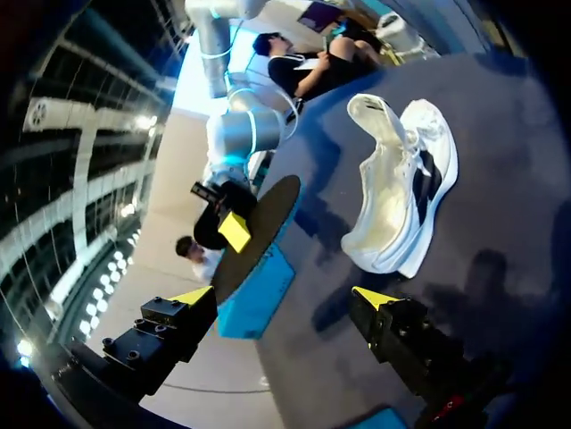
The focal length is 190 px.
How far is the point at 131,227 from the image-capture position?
17.089ft

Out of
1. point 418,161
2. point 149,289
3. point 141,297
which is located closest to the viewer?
point 418,161

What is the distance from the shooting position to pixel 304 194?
58.6cm

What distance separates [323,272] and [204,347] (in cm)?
156.1

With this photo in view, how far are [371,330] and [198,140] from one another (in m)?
2.446

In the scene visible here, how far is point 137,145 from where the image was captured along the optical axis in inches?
179.42

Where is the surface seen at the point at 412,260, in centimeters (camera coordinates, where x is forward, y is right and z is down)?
(21.1, 17.7, 5.7)

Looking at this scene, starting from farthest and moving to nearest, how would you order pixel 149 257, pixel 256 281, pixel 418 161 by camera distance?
pixel 149 257 → pixel 256 281 → pixel 418 161

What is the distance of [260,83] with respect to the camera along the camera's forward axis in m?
1.745

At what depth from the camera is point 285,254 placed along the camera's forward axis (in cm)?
58.5

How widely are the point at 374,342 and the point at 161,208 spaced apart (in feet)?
9.651

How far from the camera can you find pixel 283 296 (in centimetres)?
51.4

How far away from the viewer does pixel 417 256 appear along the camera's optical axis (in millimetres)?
210

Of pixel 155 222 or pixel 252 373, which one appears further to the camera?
pixel 155 222

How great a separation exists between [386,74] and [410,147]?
1.231 ft

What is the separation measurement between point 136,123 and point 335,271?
23.115 ft

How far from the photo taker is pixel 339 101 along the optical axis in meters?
0.540

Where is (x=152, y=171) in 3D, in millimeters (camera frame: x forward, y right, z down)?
(5190, -4528, -1636)

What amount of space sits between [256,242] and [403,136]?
190 millimetres

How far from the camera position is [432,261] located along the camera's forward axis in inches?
7.81

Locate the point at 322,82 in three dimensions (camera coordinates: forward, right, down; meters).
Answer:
(1.001, 0.257, -0.906)

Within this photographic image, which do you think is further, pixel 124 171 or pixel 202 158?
pixel 124 171

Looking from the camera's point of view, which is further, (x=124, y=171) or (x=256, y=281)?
(x=124, y=171)
